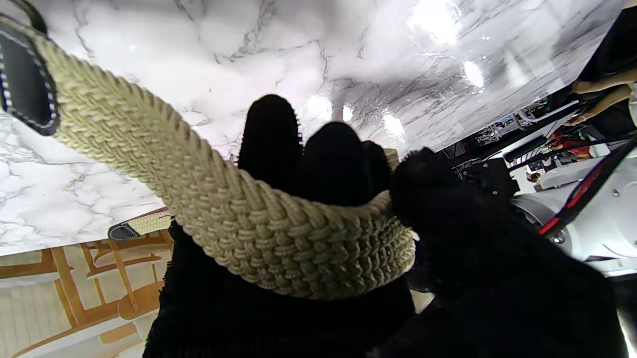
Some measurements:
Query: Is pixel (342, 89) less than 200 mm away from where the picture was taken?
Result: no
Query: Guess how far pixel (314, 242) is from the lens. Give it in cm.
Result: 7.1
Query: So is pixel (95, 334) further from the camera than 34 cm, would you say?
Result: yes
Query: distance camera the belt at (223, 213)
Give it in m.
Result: 0.075
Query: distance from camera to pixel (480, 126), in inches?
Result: 27.6
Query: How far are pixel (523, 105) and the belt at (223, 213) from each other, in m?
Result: 0.827
